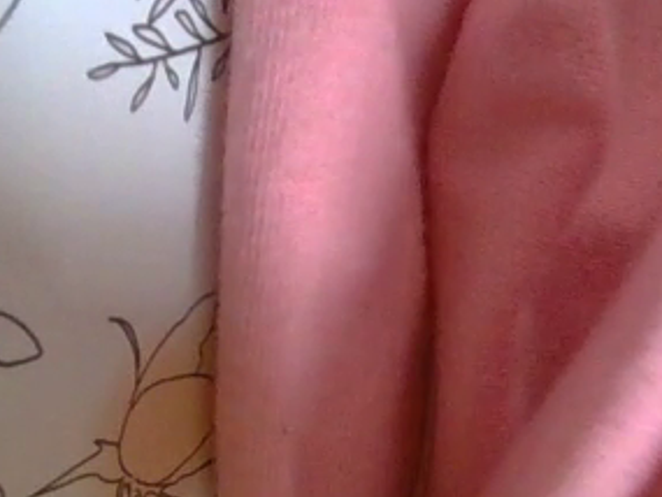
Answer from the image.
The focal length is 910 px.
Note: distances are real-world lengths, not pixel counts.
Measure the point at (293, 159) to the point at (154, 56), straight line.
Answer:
about 0.6 in
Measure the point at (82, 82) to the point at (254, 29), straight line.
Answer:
about 0.7 in
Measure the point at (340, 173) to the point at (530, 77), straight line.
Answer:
about 0.9 in
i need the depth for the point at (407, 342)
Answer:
about 3.6 in
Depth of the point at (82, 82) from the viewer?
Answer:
about 2.5 in
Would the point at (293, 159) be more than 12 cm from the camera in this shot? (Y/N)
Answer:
N
